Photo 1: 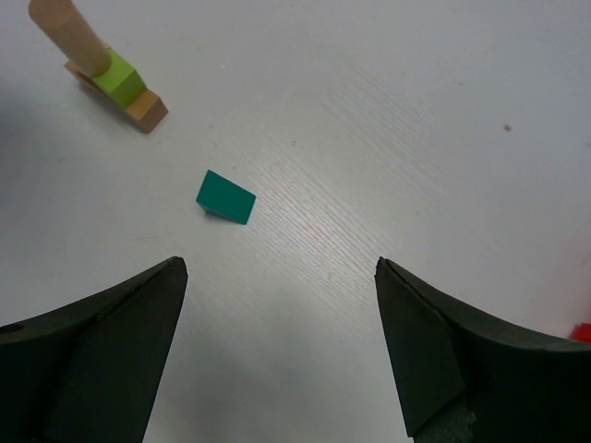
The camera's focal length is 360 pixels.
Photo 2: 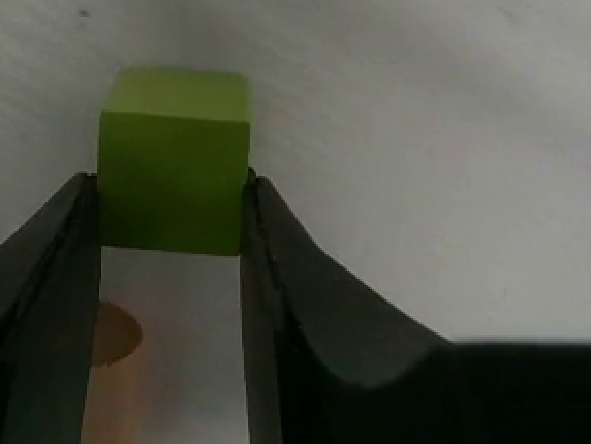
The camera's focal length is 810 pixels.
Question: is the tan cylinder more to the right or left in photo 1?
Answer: Left

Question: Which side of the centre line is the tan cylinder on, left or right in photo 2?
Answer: Left

